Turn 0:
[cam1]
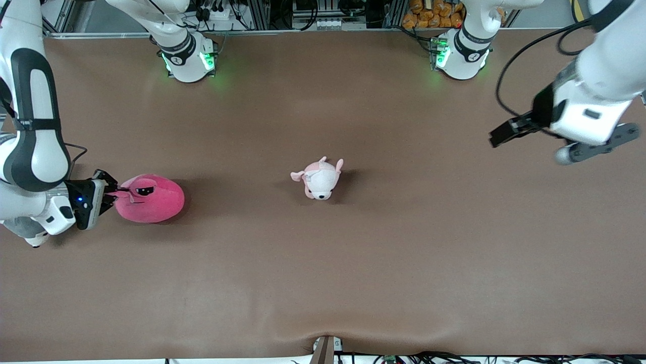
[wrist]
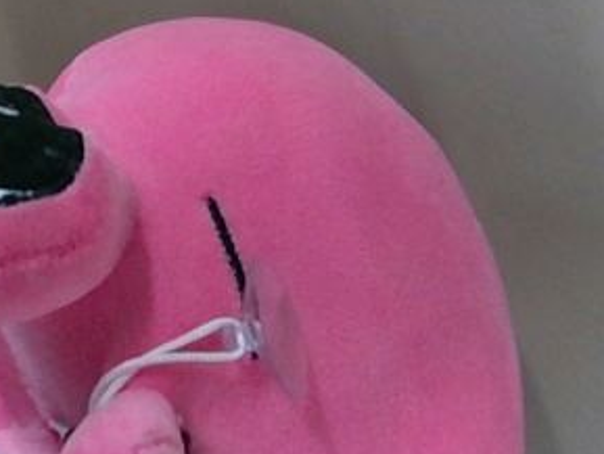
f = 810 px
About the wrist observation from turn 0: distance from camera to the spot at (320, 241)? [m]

0.168

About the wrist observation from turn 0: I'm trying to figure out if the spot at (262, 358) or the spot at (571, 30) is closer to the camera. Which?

spot at (262, 358)

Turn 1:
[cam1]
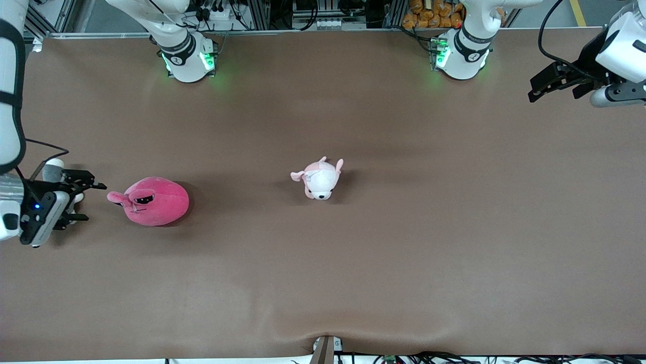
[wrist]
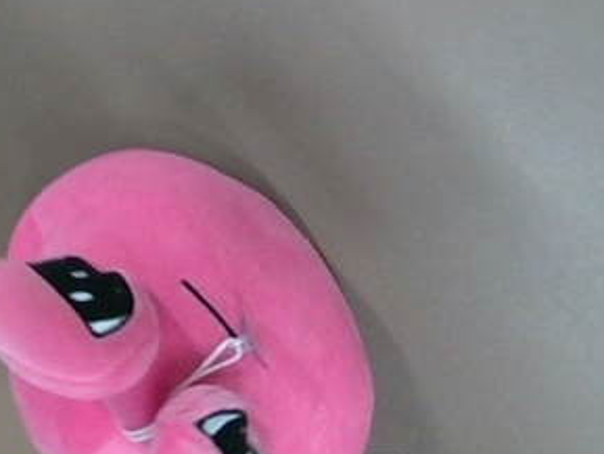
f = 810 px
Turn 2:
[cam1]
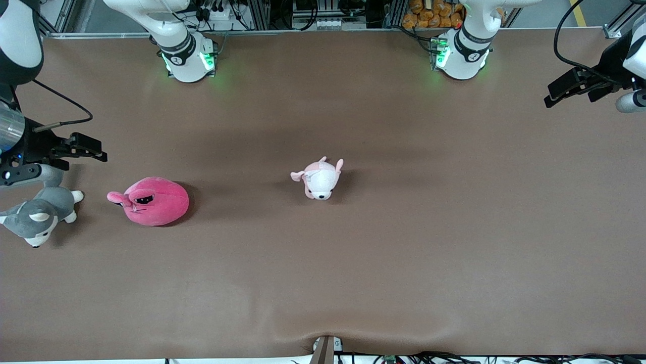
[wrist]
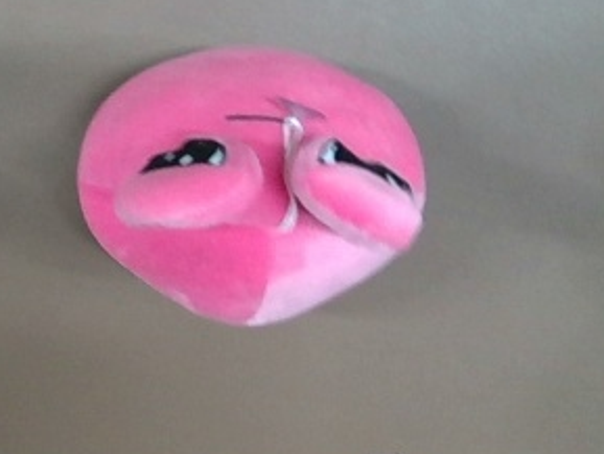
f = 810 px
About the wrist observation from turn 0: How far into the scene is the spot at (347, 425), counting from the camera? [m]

0.163

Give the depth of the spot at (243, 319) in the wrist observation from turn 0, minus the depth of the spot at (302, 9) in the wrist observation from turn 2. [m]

-0.336

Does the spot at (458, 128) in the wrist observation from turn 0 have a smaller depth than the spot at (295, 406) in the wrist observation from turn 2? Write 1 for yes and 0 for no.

1

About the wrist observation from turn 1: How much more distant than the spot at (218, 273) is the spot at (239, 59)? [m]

0.106

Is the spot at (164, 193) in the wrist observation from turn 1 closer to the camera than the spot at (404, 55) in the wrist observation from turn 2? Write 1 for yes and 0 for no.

1

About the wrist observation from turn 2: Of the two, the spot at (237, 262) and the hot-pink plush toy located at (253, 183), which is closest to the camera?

hot-pink plush toy located at (253, 183)

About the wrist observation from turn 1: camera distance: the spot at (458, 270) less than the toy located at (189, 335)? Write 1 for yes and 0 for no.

0

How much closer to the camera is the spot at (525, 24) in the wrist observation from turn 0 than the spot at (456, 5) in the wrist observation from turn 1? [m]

0.113

